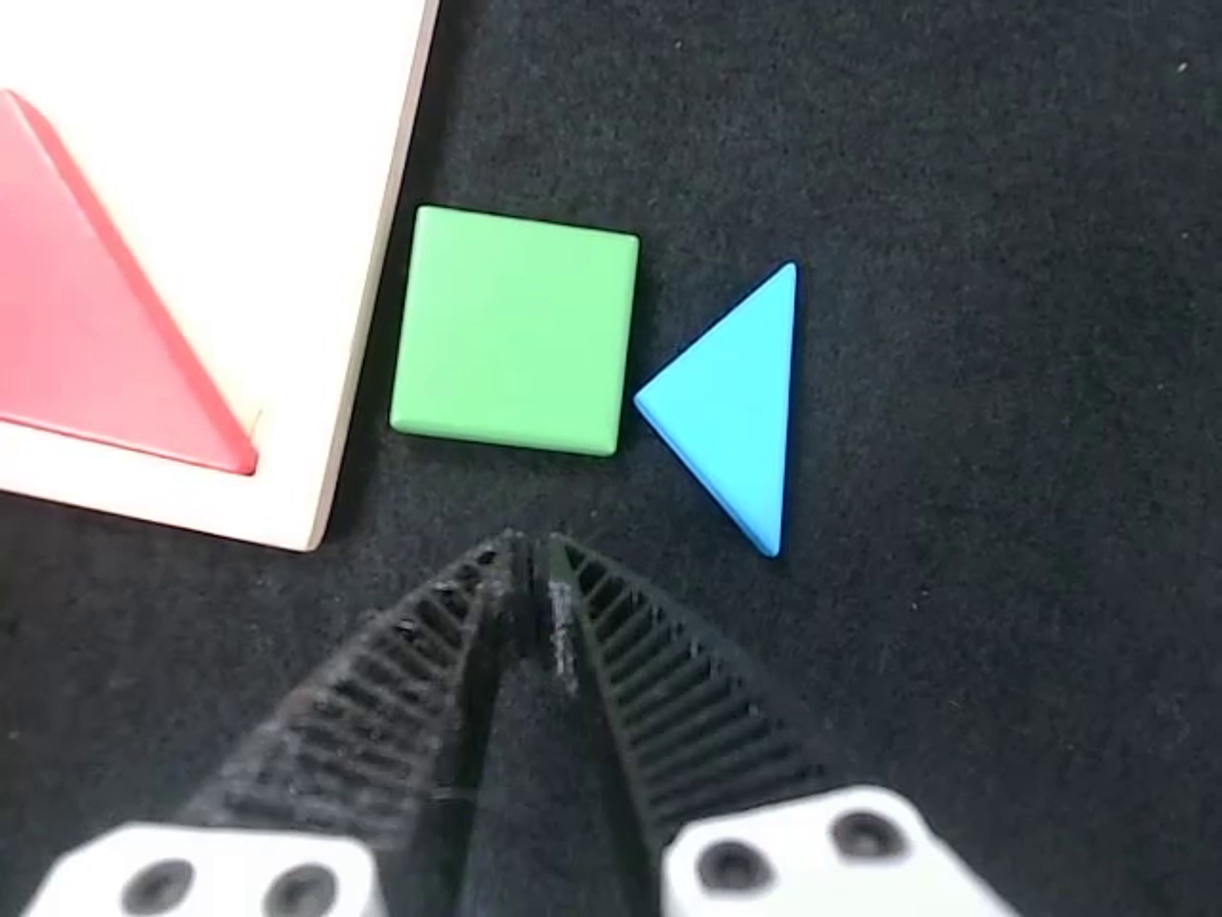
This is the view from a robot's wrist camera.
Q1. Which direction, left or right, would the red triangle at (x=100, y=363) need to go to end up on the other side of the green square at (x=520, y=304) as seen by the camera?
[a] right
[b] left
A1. a

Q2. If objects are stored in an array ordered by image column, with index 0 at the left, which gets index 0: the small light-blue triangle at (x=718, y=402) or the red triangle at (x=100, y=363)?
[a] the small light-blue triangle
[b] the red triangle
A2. b

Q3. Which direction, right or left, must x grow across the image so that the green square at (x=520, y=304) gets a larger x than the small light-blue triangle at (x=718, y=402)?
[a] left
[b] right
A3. a

